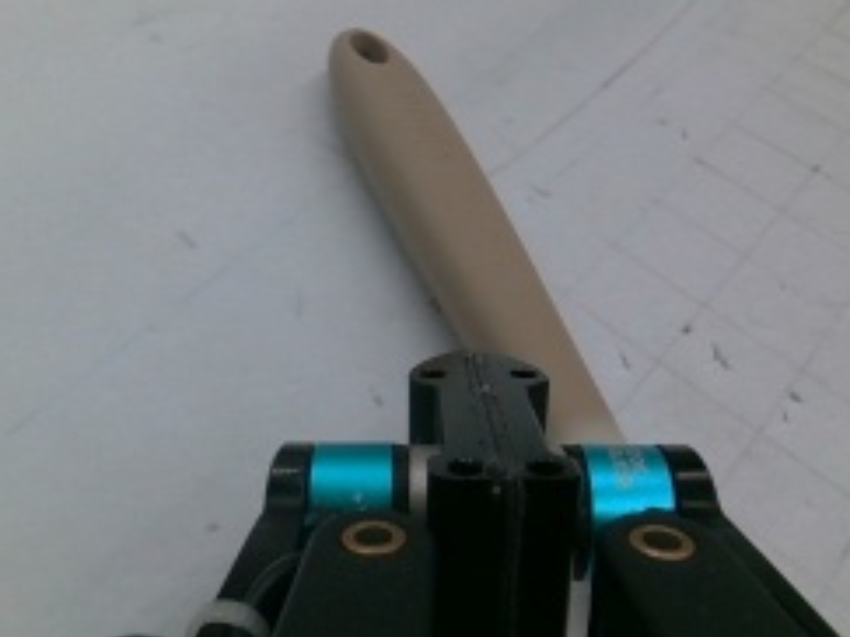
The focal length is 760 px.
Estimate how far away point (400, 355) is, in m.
0.153
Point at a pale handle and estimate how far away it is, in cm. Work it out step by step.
Position in the image: (428, 180)
Opposite edges: (421, 271), (509, 221)
Size in the image = √((509 - 421)² + (271 - 221)²) = 101 px
Physical size ≈ 2.0 cm
Depth = focal length × physical size / size in the image = 760 × 2.0 / 101 = 15.0 cm
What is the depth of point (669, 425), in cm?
14.9
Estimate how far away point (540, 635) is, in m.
0.069
